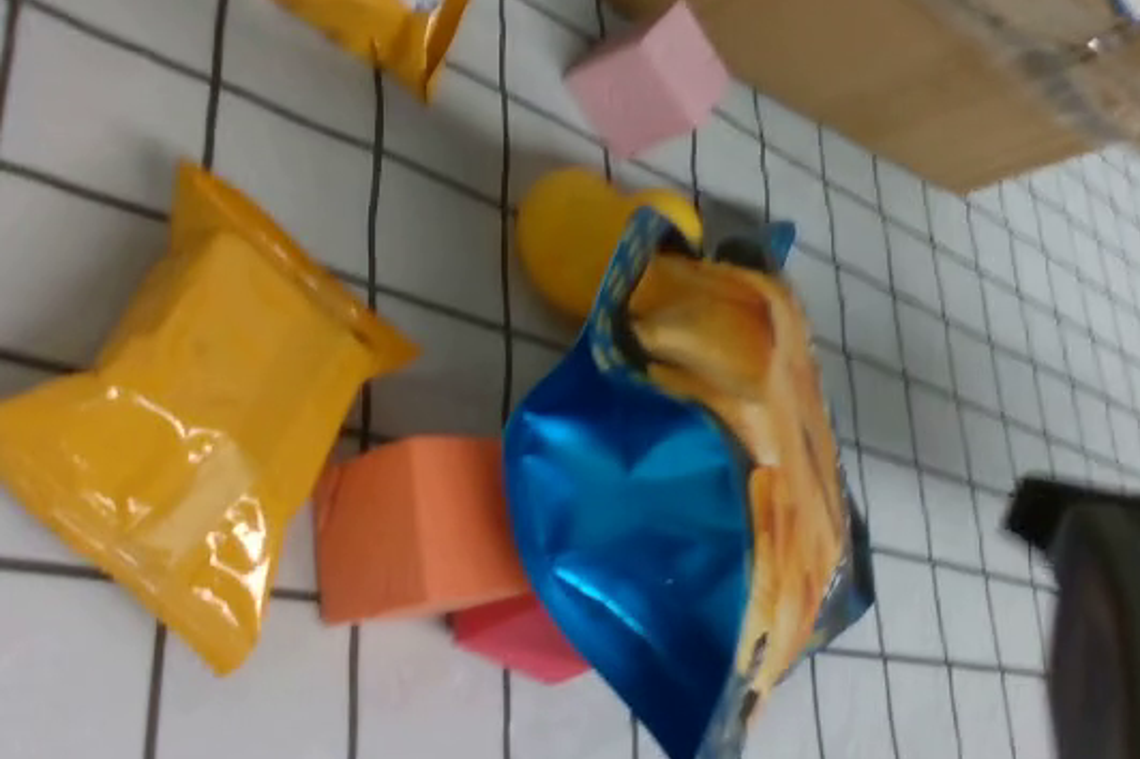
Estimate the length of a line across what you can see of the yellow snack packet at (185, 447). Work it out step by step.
Actual span ≈ 7.6 cm
Edges: (96, 565), (321, 271)
Span in the image = √((321 − 96)² + (565 − 271)²) = 370 px
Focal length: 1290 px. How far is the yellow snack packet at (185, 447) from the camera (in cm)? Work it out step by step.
Depth = focal length × actual span / span in the image = 1290 × 7.6 / 370 = 26.5 cm
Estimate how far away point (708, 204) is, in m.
0.459
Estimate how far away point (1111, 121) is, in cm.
55.5
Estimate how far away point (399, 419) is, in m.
0.324
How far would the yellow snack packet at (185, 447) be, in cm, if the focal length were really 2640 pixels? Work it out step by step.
Depth = focal length × actual span / span in the image = 2640 × 7.6 / 370 = 54.2 cm
